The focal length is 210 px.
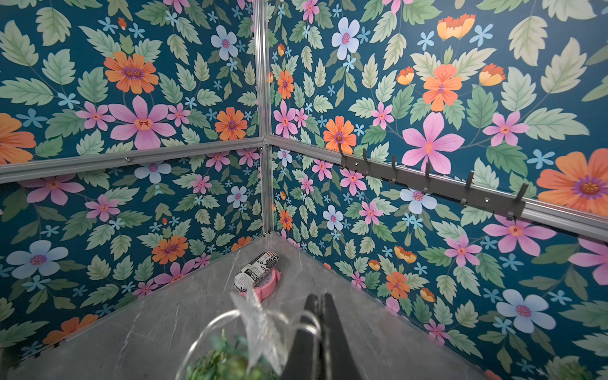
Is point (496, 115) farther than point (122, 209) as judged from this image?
No

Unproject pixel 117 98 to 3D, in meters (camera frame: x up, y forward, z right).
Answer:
(0.201, 0.526, -0.488)

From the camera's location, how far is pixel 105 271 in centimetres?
60.4

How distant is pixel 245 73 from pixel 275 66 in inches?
4.29

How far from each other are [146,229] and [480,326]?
0.934m

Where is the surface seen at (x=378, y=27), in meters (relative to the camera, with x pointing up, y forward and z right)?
(0.343, 0.495, 0.149)

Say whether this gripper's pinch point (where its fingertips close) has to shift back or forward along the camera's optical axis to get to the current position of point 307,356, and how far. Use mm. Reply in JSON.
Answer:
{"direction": "back", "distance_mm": 31}

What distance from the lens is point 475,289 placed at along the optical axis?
0.487 metres

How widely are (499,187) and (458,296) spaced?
0.271 m

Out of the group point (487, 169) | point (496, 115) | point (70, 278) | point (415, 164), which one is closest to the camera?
point (496, 115)

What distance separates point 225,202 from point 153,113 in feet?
1.183

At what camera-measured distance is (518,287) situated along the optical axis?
1.411 feet

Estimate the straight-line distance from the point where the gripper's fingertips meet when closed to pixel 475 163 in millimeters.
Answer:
472

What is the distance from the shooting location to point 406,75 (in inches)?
18.84

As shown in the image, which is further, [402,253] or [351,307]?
[351,307]

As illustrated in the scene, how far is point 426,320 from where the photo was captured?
58.8 centimetres

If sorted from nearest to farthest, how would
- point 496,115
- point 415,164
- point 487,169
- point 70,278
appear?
point 496,115, point 487,169, point 415,164, point 70,278

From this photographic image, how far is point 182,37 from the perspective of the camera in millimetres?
594

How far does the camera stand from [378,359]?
20.35 inches

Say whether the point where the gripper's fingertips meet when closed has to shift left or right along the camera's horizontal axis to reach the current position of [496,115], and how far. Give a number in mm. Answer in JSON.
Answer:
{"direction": "right", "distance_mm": 332}

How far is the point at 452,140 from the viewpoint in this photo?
0.446m

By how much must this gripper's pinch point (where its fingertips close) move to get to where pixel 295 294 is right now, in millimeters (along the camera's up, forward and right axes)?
(-274, 583, -58)

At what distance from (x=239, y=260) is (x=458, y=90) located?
81.5 centimetres

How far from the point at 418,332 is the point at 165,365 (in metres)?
0.634

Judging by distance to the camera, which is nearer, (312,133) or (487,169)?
(487,169)

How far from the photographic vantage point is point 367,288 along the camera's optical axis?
2.317 feet

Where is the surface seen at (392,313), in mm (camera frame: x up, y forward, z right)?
(-356, 633, 235)
